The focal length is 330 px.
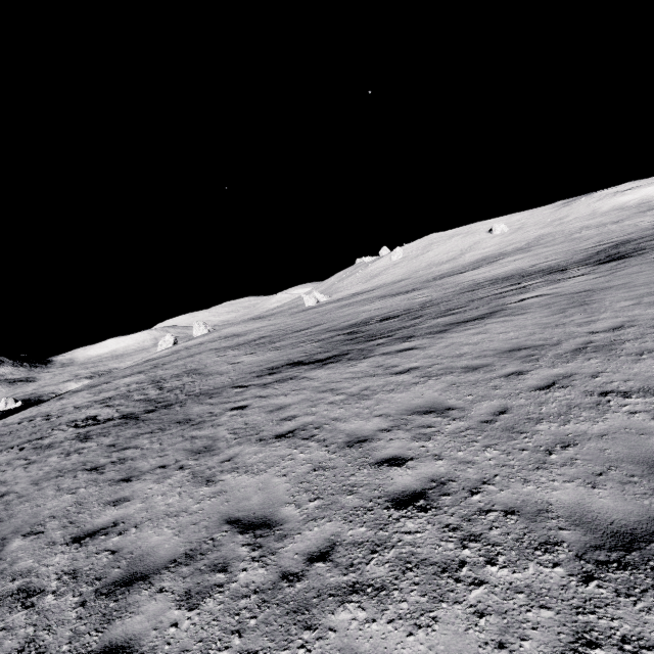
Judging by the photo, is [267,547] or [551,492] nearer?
[551,492]

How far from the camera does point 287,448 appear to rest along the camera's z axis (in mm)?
7176

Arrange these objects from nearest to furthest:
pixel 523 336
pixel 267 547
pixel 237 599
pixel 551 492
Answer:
pixel 237 599 < pixel 551 492 < pixel 267 547 < pixel 523 336

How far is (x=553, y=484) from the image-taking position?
4023mm

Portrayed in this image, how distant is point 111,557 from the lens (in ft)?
16.6

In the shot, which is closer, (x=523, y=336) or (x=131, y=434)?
(x=523, y=336)

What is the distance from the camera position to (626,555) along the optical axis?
9.73ft

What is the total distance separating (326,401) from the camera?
9555mm

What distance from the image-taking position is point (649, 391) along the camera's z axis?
539 cm

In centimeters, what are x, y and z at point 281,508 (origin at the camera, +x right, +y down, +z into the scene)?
(-71, 283, 511)

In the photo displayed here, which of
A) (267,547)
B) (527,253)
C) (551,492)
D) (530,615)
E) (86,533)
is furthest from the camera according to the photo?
(527,253)

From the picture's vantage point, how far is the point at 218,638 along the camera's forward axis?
329 centimetres

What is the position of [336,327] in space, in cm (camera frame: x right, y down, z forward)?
(81, 4, 2728)

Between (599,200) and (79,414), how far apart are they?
86.6 metres

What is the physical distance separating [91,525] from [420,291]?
3490 centimetres

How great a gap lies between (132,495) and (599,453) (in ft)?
27.7

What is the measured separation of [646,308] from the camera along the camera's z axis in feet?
31.4

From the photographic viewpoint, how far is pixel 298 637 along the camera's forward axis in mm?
3076

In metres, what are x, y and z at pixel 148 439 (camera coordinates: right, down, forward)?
(-5.83, 3.69, 10.69)

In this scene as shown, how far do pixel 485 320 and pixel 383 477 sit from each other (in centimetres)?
1099

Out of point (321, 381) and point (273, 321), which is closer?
point (321, 381)

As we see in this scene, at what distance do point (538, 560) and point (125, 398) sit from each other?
23389 millimetres

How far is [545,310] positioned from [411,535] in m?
12.1
